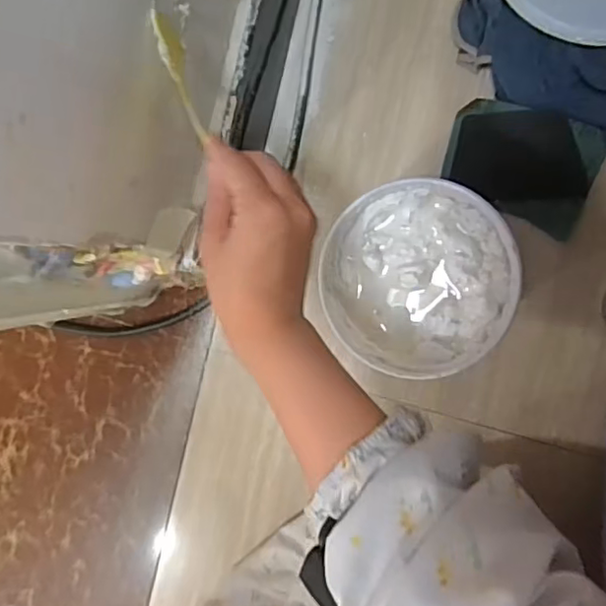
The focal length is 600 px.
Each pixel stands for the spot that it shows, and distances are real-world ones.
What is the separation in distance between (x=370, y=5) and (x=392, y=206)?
8.72 inches

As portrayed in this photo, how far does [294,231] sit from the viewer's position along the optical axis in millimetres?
349

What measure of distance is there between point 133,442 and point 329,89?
41.9 centimetres

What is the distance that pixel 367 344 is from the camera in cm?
52.9

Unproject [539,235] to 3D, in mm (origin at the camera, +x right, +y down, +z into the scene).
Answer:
(222, -64, 546)

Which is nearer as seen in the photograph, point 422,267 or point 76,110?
point 76,110

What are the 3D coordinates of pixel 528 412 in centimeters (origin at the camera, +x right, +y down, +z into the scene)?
(21.6, 10.3, 57.3)

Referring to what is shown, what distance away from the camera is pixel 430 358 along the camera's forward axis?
1.639 feet

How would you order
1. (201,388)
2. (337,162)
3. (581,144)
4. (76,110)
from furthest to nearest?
1. (201,388)
2. (337,162)
3. (581,144)
4. (76,110)

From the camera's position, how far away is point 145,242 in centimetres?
46.6

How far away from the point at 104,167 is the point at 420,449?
255 millimetres

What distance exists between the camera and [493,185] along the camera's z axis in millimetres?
543

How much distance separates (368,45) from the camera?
57.4 centimetres

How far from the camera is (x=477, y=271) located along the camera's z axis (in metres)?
0.499

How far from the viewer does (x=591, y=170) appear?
0.506 metres

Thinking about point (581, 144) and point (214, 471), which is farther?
point (214, 471)

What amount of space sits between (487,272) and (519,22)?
21.7cm

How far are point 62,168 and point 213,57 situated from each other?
0.623 feet

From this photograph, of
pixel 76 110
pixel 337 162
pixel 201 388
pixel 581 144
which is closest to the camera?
pixel 76 110

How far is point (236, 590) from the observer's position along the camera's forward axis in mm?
642

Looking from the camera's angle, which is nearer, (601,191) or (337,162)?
(601,191)

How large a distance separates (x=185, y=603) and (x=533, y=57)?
628mm

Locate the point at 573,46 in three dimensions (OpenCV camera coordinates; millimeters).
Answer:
(229, -216, 476)
